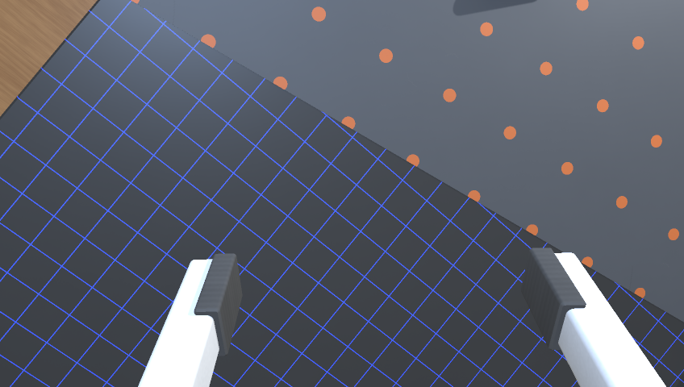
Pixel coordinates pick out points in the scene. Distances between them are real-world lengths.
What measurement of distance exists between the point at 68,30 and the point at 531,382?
0.987 m

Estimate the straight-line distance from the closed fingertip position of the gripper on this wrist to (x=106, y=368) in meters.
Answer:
0.261

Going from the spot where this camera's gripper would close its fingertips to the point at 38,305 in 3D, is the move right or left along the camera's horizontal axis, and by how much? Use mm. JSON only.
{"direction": "left", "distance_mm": 199}

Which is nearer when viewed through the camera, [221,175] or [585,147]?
[221,175]

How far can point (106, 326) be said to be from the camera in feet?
1.033

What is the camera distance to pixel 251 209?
0.320 meters

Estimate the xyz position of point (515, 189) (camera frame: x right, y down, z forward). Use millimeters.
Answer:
(121, -3, 345)

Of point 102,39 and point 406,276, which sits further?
point 406,276

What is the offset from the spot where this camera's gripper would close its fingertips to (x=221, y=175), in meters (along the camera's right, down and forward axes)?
(-0.087, -0.033, 0.182)

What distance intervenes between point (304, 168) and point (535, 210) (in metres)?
0.165

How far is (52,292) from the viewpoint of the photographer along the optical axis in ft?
1.010

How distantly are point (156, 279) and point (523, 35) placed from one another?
0.291 metres

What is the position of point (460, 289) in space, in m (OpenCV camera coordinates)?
(0.083, 0.067, 0.347)

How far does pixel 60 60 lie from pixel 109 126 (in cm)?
4.7

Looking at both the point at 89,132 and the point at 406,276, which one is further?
the point at 406,276

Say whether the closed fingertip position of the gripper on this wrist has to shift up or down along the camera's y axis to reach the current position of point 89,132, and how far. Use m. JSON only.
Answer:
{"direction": "up", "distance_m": 0.058}

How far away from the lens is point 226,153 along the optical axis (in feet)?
1.033

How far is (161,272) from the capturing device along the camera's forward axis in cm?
31.6

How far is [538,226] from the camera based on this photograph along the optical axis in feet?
1.150

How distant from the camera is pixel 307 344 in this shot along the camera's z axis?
13.19 inches

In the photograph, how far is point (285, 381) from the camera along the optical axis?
335 mm

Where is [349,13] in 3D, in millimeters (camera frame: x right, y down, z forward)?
(5, -115, 317)

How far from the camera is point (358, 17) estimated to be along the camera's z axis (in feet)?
1.043

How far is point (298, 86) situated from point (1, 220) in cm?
19.8
